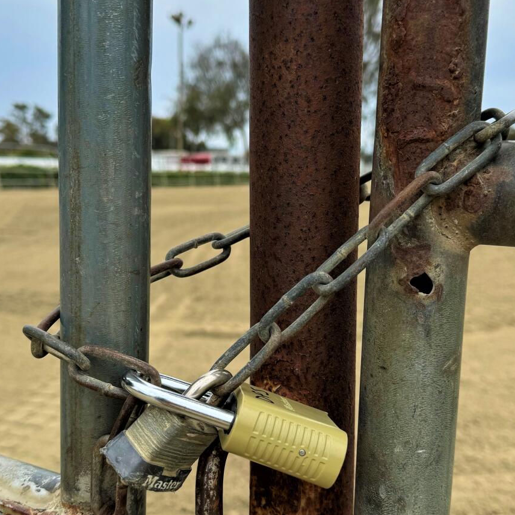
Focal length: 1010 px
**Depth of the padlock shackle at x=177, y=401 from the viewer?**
Approximately 0.390 meters.

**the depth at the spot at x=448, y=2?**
Approximately 0.392 meters.

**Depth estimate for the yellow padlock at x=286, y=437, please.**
Approximately 0.413 meters.

